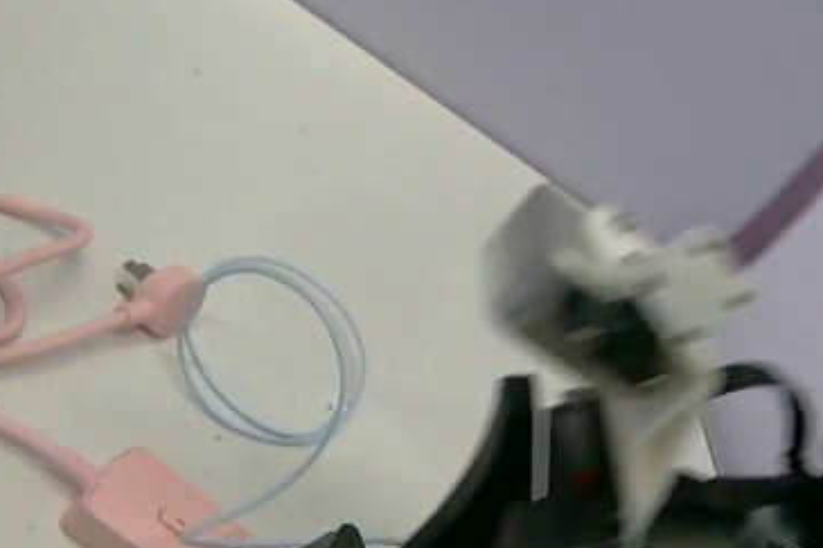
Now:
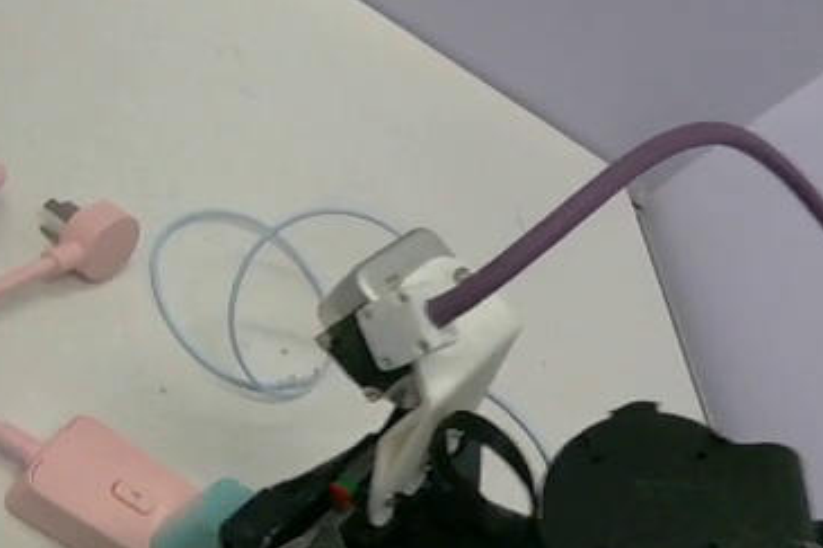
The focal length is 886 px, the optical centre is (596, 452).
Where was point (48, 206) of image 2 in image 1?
[126, 266]
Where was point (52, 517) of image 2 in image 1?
[108, 545]
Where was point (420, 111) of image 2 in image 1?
[462, 190]
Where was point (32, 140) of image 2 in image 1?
[113, 205]
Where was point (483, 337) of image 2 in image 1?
moved
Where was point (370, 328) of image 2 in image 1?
moved
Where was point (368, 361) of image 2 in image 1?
moved
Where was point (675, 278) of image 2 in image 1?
hidden
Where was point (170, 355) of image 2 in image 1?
[221, 403]
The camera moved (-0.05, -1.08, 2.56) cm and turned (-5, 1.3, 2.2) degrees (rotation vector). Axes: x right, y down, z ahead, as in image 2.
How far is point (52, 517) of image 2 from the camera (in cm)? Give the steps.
In image 1: (108, 545)
Lens distortion: small
With the camera's turn undone = (108, 545) rotated by (5, -1.3, -2.2) degrees = (87, 487)
Disparity in x = 87 − 52 = 35 px
Pixels from centre = 87 − 596 = -509 px
Depth = (focal length × move right − pixels from centre × move ahead) / disparity = (886 × (-0.05) − (-509) × 2.56) / 35 = (-44.3 − (-1303.04)) / 35 = 1258.74 / 35 = 36.0 cm
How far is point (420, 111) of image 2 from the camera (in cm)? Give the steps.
In image 1: (462, 190)
Lens distortion: small
With the camera's turn undone = (462, 190) rotated by (5, -1.3, -2.2) degrees = (425, 108)
Disparity in x = 425 − 420 = 5 px, too small to triangulate
Estimated depth ≈ 74.2 cm
